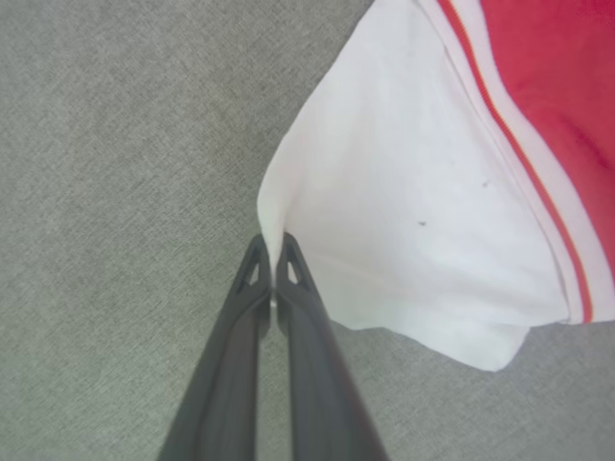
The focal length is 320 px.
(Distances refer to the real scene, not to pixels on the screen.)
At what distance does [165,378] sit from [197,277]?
50 millimetres

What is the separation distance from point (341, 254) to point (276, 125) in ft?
0.196

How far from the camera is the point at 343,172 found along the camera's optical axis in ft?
0.417

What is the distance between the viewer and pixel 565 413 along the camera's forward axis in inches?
5.98

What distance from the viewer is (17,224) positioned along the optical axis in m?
0.130

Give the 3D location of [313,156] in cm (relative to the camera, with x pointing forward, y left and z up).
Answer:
(12.6, -0.2, 3.0)

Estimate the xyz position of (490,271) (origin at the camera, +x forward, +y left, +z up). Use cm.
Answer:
(13.3, -7.4, -1.6)

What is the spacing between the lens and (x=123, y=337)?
0.135 metres

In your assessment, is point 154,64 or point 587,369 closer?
point 154,64

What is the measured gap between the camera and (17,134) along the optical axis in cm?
12.7

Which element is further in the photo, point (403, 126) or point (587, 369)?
point (587, 369)

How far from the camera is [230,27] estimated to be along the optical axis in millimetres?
124

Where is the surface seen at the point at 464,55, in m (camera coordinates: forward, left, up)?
(0.125, -0.062, 0.070)

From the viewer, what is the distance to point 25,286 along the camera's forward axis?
0.132 m

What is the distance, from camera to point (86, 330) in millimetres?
135

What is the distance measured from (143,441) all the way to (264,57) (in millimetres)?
181

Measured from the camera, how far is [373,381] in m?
0.142

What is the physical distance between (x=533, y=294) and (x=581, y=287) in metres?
0.021

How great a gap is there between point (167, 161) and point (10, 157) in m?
0.075

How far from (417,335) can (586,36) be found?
0.141 m
